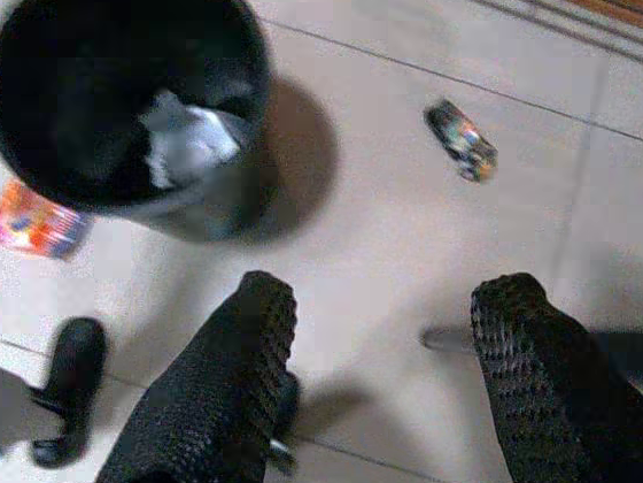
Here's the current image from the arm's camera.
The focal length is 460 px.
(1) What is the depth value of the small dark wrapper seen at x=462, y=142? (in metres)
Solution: 0.651 metres
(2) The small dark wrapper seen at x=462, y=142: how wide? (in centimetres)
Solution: 5.5 centimetres
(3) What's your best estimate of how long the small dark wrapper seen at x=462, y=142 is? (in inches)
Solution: 5.1 inches
